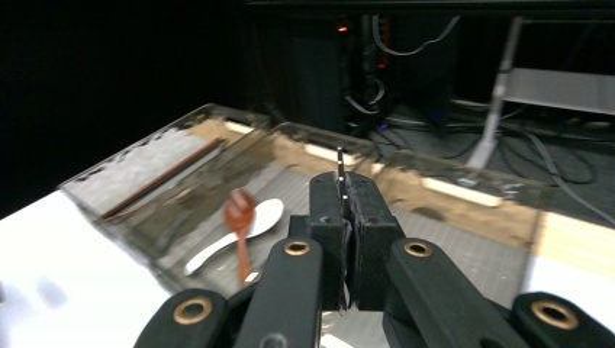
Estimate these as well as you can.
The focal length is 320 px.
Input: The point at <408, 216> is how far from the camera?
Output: 384mm from the camera.
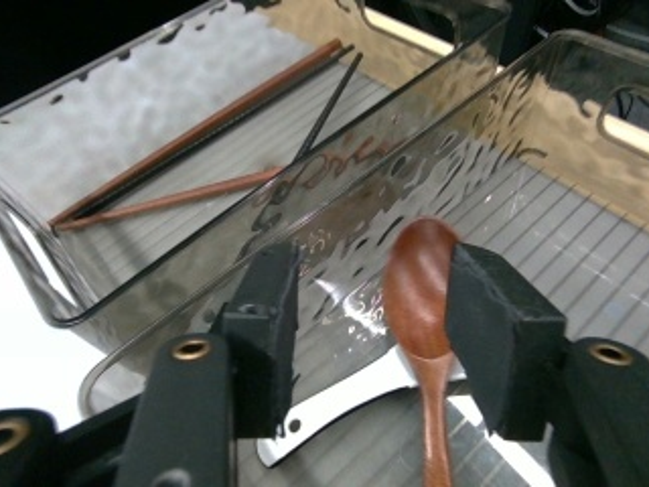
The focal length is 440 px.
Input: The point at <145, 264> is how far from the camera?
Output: 257mm from the camera.
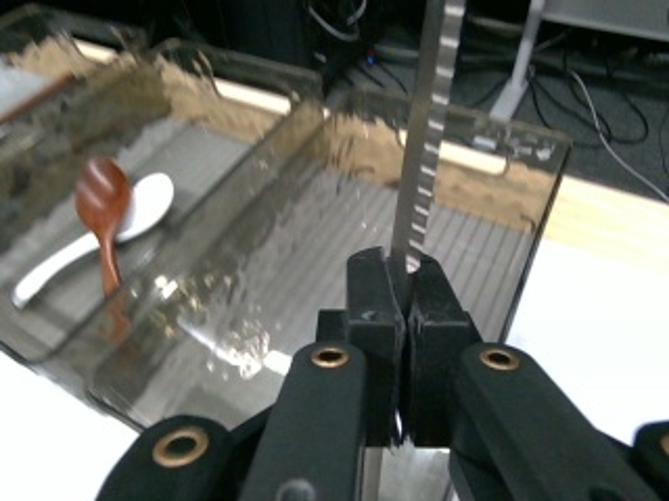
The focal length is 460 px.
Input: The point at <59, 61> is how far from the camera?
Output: 488mm from the camera.
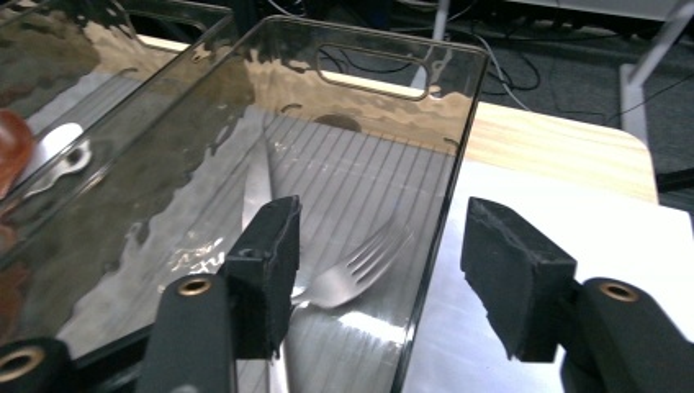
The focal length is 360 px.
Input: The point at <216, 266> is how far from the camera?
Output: 211mm from the camera.
